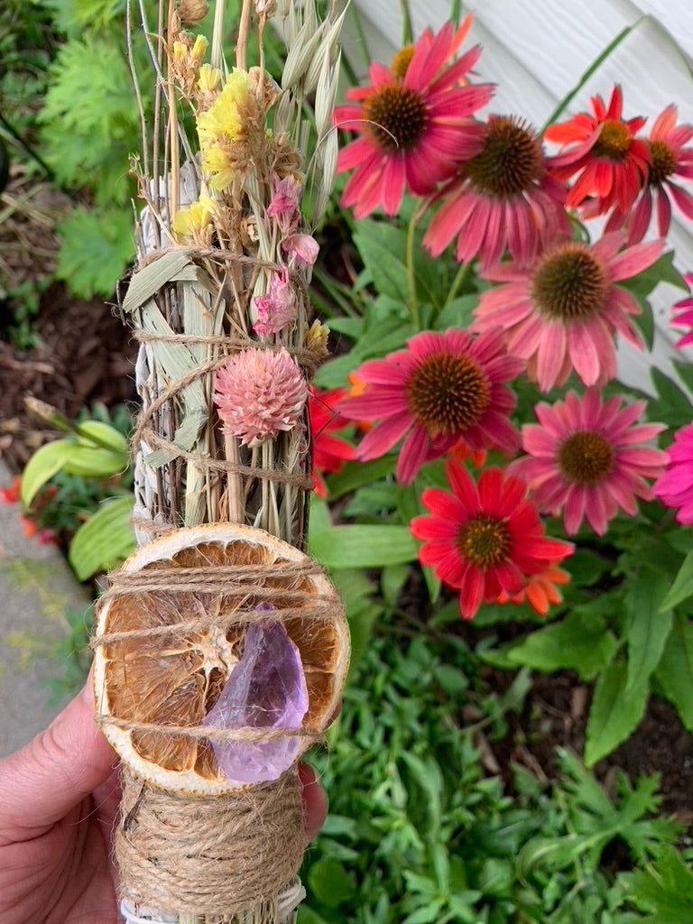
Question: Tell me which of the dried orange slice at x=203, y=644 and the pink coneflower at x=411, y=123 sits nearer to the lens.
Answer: dried orange slice

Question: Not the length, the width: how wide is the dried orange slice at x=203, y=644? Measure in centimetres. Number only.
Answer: 7

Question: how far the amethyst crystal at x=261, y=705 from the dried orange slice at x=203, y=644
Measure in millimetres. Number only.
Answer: 24

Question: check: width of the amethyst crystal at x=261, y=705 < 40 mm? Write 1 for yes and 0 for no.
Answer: 1

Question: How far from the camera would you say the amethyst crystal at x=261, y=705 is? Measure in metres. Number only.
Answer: 0.30

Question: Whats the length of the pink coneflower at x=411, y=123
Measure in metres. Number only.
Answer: 0.08

